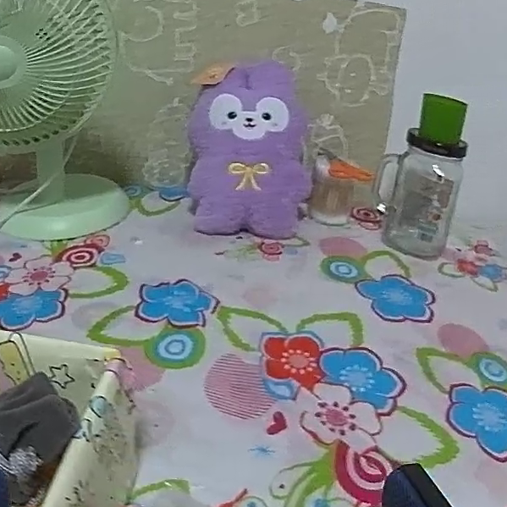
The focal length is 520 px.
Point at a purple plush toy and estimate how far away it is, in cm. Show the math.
Location: (248, 124)
Edges: (194, 149), (303, 149)
Size in the image = 303 - 194 = 109 px
Real size: about 12.6 cm
Distance = focal length * real size / size in the image = 520 * 12.6 / 109 = 60.1 cm
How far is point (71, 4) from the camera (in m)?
0.403
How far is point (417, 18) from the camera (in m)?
0.532
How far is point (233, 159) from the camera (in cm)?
55.7
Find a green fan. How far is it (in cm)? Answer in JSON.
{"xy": [13, 44], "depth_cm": 40.5}
